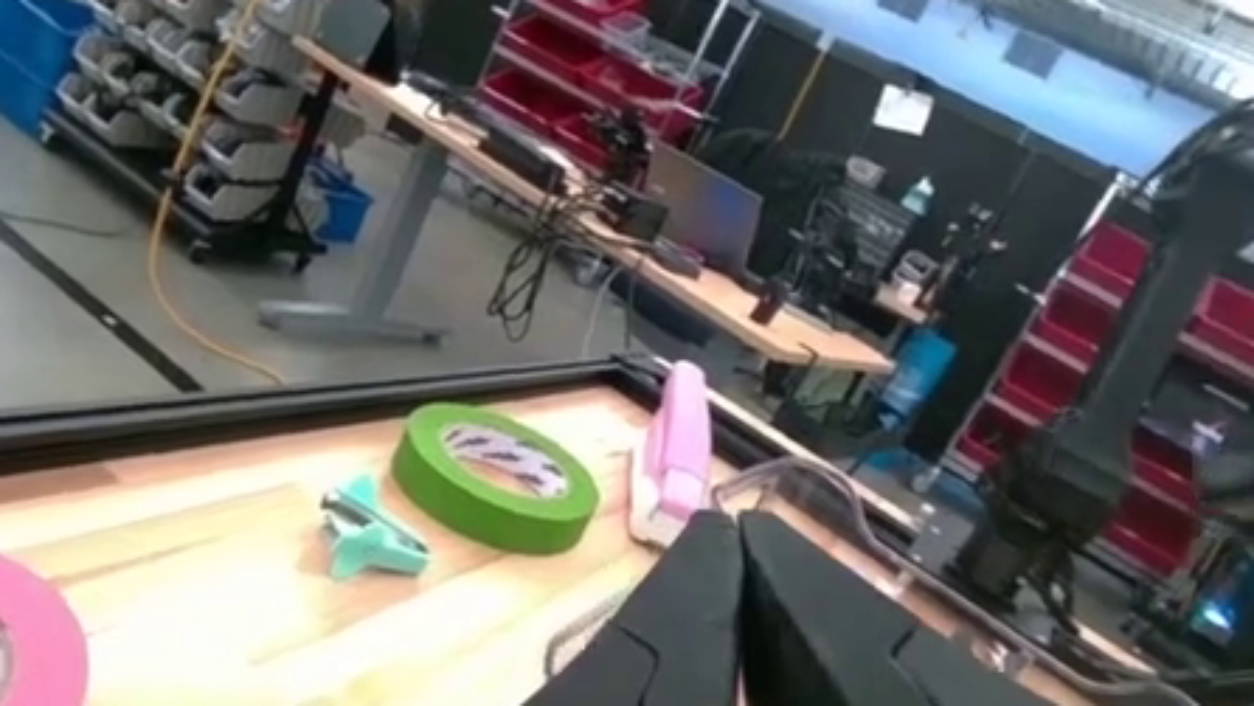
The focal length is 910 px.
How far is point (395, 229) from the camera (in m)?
2.92
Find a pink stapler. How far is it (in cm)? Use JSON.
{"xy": [673, 457], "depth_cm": 59.6}
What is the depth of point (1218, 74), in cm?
430.7
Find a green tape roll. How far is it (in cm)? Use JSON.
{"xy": [529, 518], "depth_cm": 49.2}
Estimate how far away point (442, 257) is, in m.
4.03
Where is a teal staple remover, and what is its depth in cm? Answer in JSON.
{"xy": [375, 541], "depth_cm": 41.4}
